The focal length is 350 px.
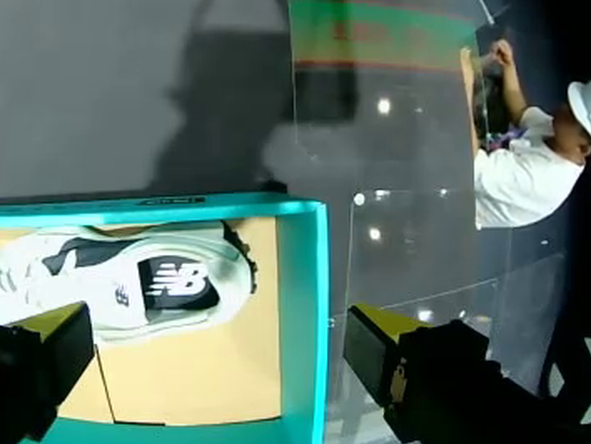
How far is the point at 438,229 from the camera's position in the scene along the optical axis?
441mm

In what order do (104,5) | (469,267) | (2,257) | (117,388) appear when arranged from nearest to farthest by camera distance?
(2,257) < (104,5) < (117,388) < (469,267)

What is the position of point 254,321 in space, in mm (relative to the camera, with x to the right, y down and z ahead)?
(-43, 112, 385)

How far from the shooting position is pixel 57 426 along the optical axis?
318 millimetres

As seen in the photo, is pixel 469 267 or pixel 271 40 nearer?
pixel 271 40

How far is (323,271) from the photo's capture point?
25.5cm

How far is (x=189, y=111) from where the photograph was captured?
34.2 centimetres

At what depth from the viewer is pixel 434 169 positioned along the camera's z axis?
0.428 metres

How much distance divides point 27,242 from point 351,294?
0.356m

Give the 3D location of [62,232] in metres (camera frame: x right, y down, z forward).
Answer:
(-0.209, 0.015, 0.272)

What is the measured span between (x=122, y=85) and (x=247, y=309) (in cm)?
27.9

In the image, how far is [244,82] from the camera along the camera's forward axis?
0.353m

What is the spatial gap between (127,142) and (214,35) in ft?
0.492

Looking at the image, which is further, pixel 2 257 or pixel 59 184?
pixel 59 184

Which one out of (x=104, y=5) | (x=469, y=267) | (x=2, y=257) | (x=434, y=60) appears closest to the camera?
(x=2, y=257)

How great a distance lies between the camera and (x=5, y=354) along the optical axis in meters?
0.052

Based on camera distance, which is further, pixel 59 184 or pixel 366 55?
pixel 366 55

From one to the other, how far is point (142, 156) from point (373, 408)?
1.471ft

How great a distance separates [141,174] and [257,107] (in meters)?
0.142

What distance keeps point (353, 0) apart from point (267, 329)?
0.407 m

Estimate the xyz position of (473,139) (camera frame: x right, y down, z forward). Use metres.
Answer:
(0.254, -0.106, 0.443)

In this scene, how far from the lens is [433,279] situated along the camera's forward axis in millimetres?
449

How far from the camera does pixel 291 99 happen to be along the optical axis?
1.209 feet
